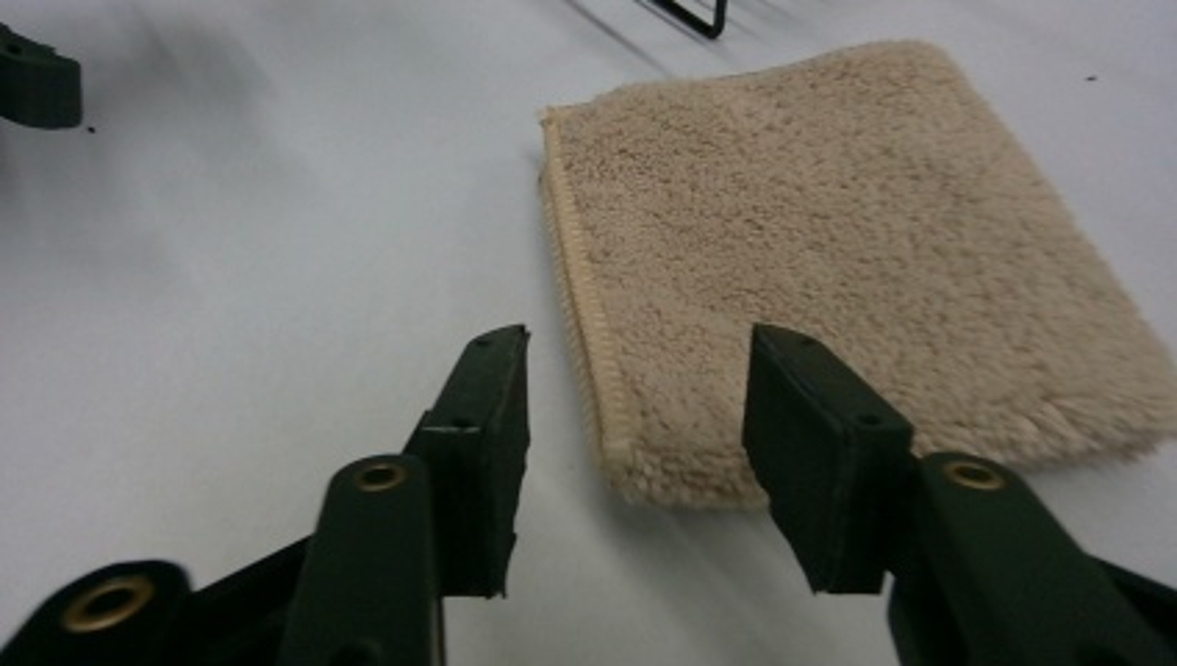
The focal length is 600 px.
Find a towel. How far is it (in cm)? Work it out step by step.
Pixel: (834, 237)
Edges: (563, 312), (1083, 238)
Size in the image = √((1083 − 563)² + (312 − 238)²) = 525 px
Physical size ≈ 13.0 cm
Distance = focal length × physical size / size in the image = 600 × 13.0 / 525 = 14.9 cm
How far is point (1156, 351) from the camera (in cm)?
13.3
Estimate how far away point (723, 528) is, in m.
0.133
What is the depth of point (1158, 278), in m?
0.158
